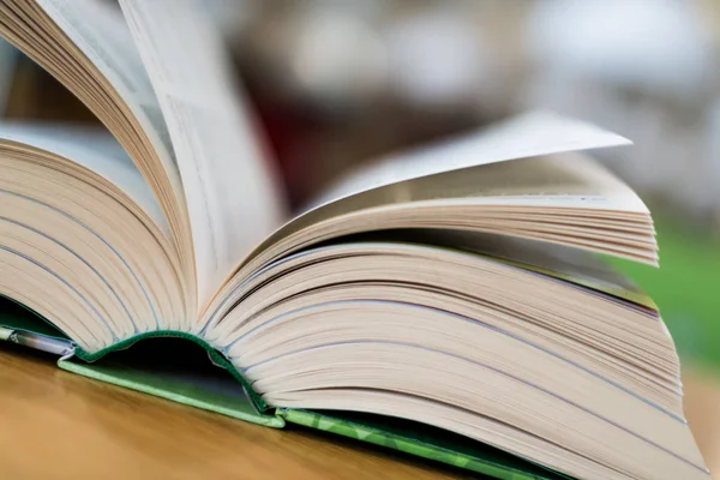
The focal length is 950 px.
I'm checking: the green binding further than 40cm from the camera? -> No
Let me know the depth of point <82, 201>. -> About 29.5cm
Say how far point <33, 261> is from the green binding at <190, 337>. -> About 6.1cm
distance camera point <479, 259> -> About 26.5cm
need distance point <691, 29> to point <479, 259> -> About 20.0cm
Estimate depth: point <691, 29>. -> About 40.4cm
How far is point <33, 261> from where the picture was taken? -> About 30.6cm
